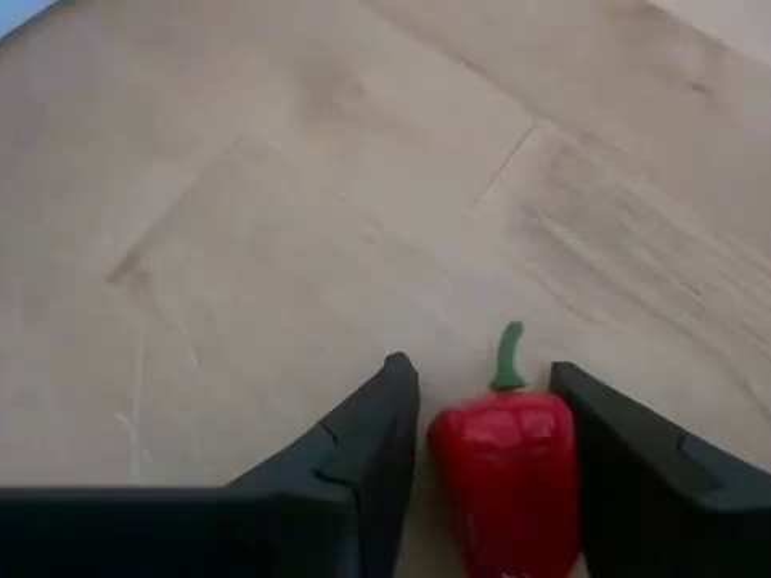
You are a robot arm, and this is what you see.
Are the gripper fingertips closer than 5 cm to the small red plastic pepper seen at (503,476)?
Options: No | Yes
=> Yes
